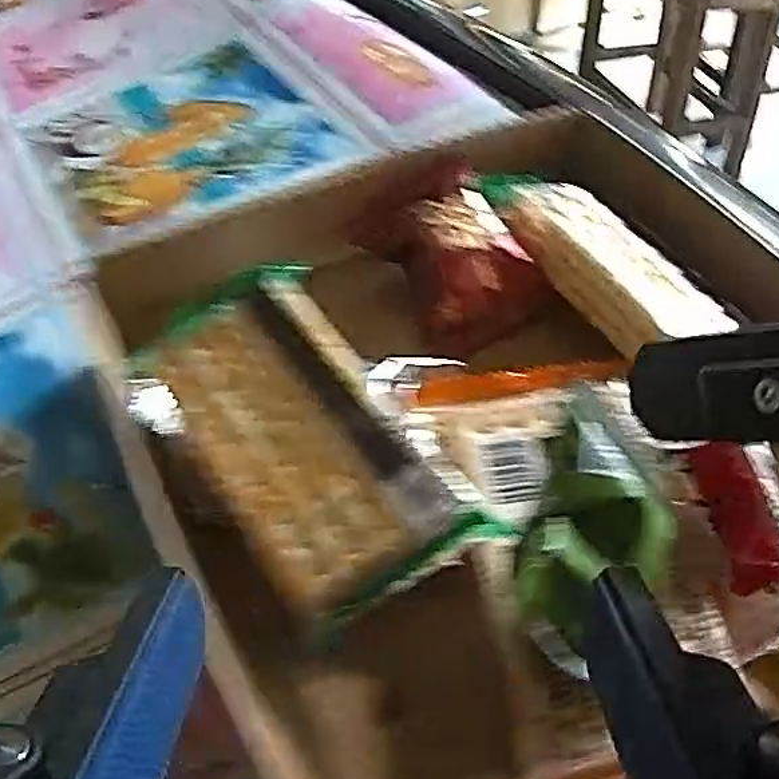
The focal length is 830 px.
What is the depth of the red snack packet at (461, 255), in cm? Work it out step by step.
True size ≈ 3.8 cm
Edge pixels: (412, 293), (503, 224)
Size in the image = √((503 − 412)² + (293 − 224)²) = 114 px
Depth = focal length × true size / size in the image = 830 × 3.8 / 114 = 27.7 cm
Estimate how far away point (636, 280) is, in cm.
25.2
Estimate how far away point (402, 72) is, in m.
0.393
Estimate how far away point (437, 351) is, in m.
0.270
